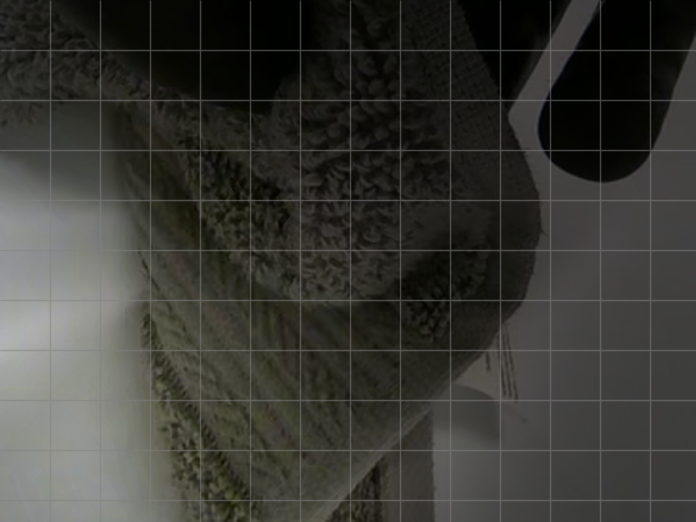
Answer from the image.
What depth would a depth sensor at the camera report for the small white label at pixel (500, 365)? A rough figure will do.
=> 196 mm
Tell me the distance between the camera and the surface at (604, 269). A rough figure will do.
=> 234 mm
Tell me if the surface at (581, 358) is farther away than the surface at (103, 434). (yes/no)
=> yes
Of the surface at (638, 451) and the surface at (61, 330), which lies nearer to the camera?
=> the surface at (61, 330)
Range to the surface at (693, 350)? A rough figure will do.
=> 234 mm
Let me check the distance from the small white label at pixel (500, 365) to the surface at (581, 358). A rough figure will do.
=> 30 mm
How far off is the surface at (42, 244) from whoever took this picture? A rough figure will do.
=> 150 mm
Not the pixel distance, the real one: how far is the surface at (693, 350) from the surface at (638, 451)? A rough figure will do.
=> 48 mm
